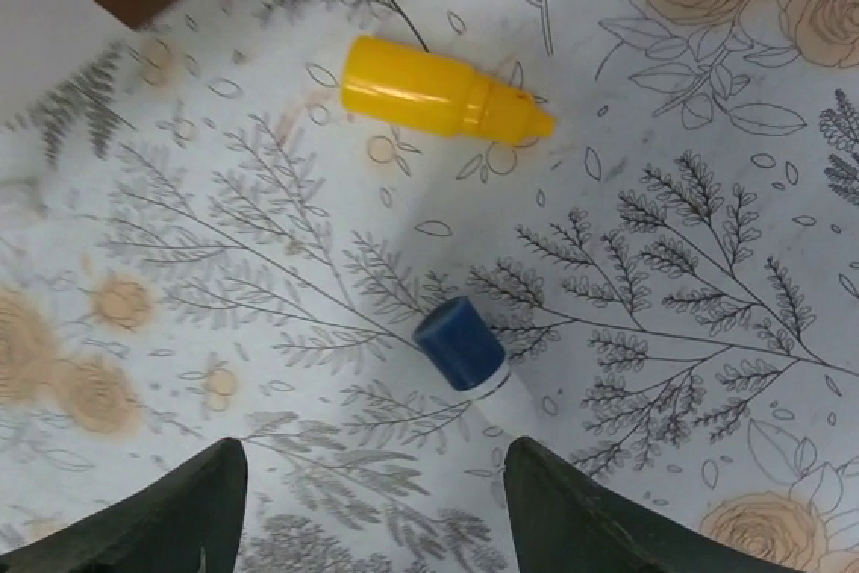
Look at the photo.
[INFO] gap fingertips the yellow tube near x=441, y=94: 10.1 cm.
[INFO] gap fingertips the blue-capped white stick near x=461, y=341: 6.0 cm.
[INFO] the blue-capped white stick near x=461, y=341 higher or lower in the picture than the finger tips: Higher.
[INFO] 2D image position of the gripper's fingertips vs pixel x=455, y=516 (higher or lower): Higher.
